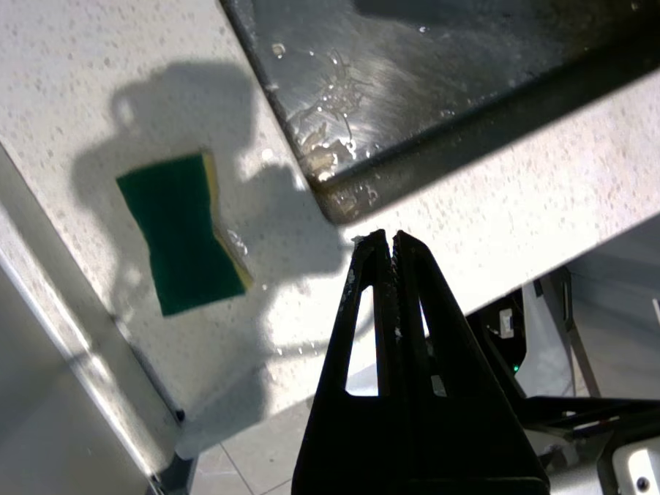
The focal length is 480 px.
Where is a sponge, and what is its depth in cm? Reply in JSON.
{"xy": [169, 189], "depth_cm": 29.0}
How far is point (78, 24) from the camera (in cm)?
28.2
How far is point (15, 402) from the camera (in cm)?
21.7
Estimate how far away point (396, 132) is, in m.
0.329
